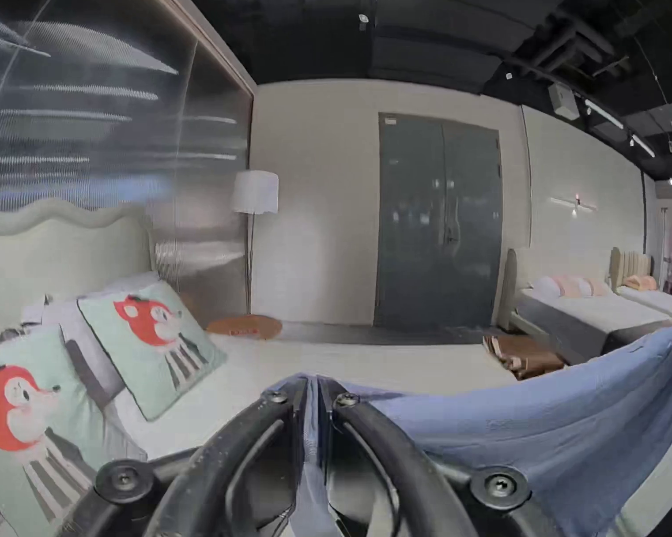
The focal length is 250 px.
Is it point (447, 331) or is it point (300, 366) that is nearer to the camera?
point (300, 366)

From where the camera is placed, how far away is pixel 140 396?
0.47m

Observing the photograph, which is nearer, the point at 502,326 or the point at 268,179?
the point at 268,179

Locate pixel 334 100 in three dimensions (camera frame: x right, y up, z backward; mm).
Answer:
(19, 1813, -2330)

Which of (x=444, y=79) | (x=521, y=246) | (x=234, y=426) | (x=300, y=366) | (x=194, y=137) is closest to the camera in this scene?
(x=234, y=426)

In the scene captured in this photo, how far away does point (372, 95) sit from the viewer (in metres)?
2.30

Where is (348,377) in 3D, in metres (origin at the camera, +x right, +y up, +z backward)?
(0.046, -0.368, -0.795)

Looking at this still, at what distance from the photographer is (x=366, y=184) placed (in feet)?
8.01

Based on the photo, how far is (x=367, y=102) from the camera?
2318mm

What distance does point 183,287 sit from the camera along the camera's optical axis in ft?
4.77

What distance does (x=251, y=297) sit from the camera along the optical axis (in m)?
2.63

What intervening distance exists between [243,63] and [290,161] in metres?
1.59

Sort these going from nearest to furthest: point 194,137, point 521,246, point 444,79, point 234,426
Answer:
point 234,426 < point 194,137 < point 444,79 < point 521,246

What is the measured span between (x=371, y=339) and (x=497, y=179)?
7.339ft

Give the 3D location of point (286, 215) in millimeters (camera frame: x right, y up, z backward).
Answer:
(-503, 551, -2506)

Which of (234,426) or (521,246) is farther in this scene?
(521,246)

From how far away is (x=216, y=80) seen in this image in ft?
5.16

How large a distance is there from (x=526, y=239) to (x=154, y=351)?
339.7 cm

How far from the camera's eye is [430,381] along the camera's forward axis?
2.502 feet

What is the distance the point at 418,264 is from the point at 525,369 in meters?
1.92

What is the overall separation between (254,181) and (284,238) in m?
0.90

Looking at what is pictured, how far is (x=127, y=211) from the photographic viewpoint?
0.88m

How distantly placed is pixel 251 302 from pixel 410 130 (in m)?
2.52
